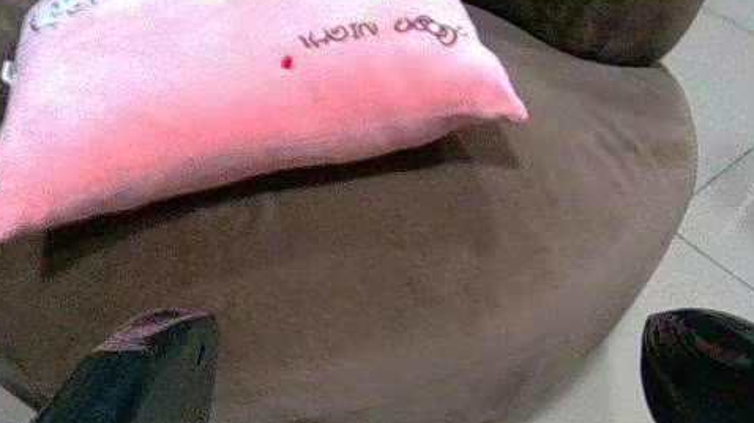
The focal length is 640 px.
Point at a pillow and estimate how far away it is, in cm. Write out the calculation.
Pixel: (232, 70)
Endpoints: (3, 117), (466, 11)
Apparent size = √((466 − 3)² + (117 − 11)²) = 475 px
Real size ≈ 35.3 cm
Depth = focal length × real size / apparent size = 640 × 35.3 / 475 = 47.6 cm
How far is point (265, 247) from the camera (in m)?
0.505
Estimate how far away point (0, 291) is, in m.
0.533
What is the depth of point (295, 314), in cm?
48.5
